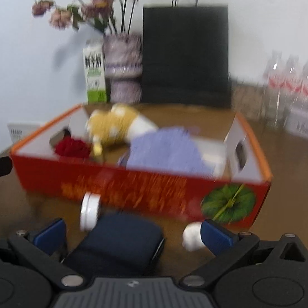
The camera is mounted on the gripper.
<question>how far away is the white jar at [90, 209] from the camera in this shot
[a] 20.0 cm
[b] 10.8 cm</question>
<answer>a</answer>
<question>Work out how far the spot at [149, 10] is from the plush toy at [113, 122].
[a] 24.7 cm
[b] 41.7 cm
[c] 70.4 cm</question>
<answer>b</answer>
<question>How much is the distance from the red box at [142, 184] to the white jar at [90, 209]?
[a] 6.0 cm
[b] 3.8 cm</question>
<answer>a</answer>
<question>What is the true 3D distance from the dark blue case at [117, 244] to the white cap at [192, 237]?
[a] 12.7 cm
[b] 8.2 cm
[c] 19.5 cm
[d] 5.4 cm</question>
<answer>b</answer>
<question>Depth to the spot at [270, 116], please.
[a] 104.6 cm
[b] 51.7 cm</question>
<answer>b</answer>
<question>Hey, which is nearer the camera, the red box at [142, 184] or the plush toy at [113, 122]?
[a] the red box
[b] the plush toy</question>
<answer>a</answer>
